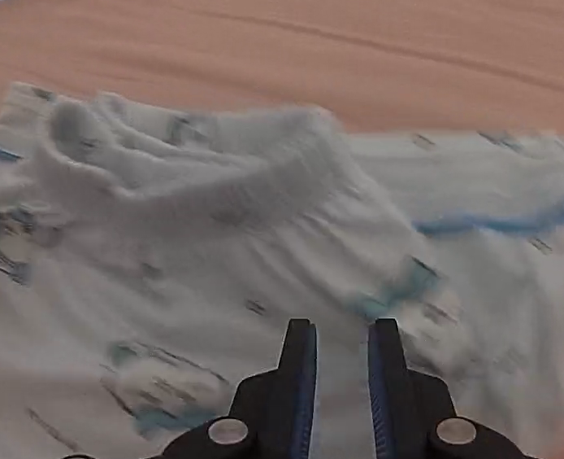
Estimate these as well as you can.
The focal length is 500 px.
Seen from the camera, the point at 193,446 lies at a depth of 72 mm.
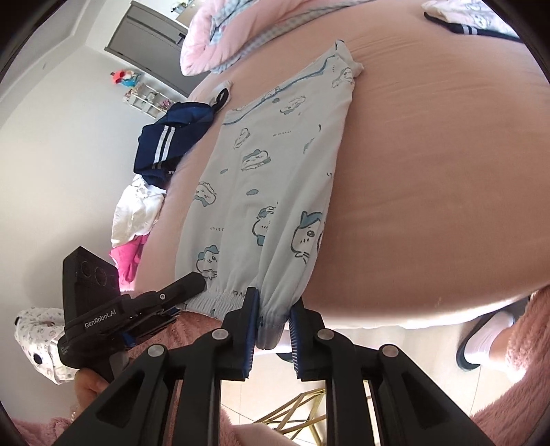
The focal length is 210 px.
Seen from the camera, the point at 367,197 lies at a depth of 148 mm.
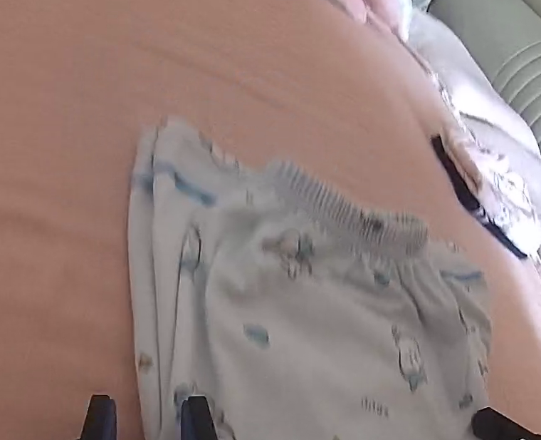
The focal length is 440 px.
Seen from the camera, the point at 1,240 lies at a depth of 136 mm.
